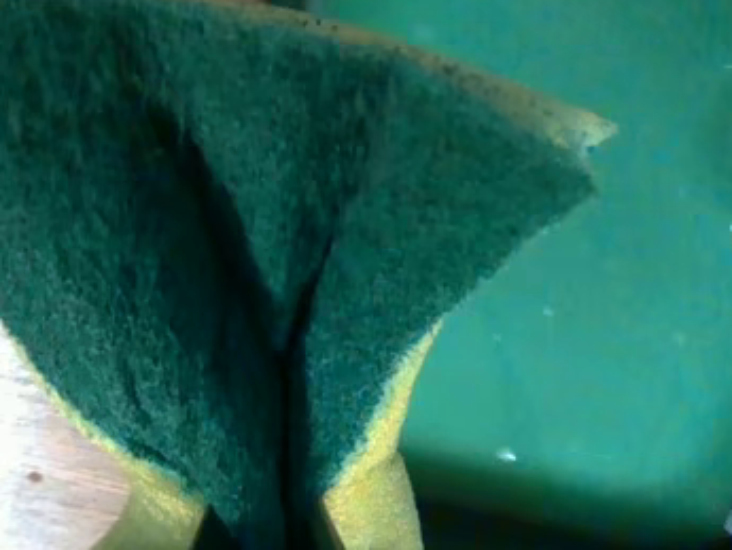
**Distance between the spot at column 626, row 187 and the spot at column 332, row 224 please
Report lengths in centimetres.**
roughly 15.2 cm

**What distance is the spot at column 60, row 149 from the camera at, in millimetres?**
roughly 78 mm

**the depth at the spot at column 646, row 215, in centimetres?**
roughly 21.6 cm

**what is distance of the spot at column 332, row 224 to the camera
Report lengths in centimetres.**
roughly 8.4 cm

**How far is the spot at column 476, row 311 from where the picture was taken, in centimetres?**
roughly 22.9 cm

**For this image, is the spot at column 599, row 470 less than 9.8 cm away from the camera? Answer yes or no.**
no

